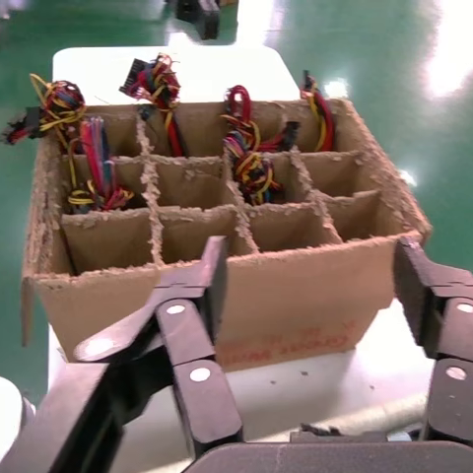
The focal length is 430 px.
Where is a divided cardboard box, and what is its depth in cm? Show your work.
Pixel: (80, 250)
Edges: (27, 241), (430, 230)
Size in pixels = sqrt((430 - 27)^2 + (241 - 230)^2) = 403 px
Real size ≈ 39.7 cm
Distance = focal length * real size / size in pixels = 430 * 39.7 / 403 = 42.4 cm
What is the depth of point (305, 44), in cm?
276.9
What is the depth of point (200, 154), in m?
0.59
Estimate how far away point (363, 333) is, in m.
0.61
